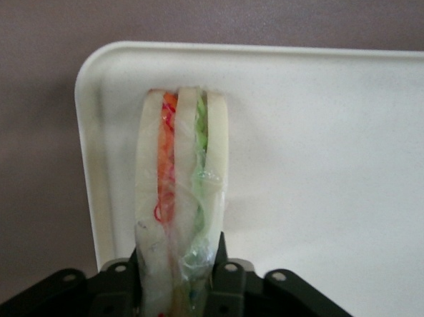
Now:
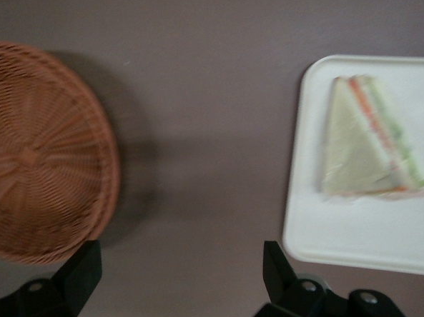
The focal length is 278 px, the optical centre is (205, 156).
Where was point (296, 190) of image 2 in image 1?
hidden
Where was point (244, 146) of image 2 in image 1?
[16, 207]
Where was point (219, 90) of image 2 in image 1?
out of view
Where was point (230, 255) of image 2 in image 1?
out of view
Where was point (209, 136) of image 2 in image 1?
out of view
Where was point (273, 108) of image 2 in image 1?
[48, 143]
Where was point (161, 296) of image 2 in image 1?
out of view
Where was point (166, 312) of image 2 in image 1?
out of view
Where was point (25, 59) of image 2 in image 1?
out of view
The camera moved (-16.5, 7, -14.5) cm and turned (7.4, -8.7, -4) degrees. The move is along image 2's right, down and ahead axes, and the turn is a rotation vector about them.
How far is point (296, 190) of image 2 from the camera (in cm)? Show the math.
Same point in image 1: hidden, so can't triangulate
Depth by eye ~ 36.4 cm
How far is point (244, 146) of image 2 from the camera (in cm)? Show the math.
Same point in image 1: (16, 207)
Lens distortion: small
Without the rotation = (16, 207) rotated by (-7.4, 8.7, 4) degrees = (64, 228)
Disparity in x = 64 - 244 = -180 px
Pixels from centre = 64 - 205 = -141 px
Depth = (focal length * move right - pixels from centre * move ahead) / disparity = (278 * (-16.5) - (-141) * (-14.5)) / (-180) = (-4587 - 2044.5) / (-180) = -6631.5 / (-180) = 36.8 cm
